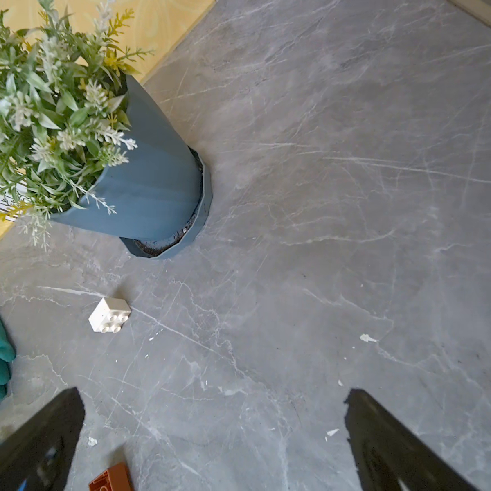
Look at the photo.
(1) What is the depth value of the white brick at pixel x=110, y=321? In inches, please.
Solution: The depth is 12.6 inches.
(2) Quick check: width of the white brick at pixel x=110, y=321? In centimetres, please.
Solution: Probably around 3.7 centimetres.
